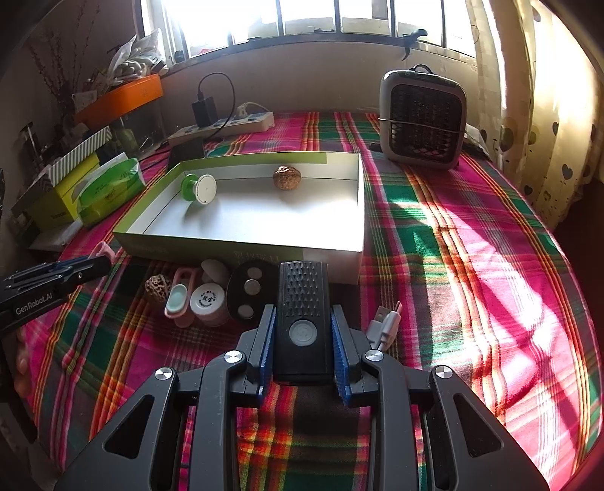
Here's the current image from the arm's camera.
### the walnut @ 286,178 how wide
0.030 m

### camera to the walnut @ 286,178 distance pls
0.237 m

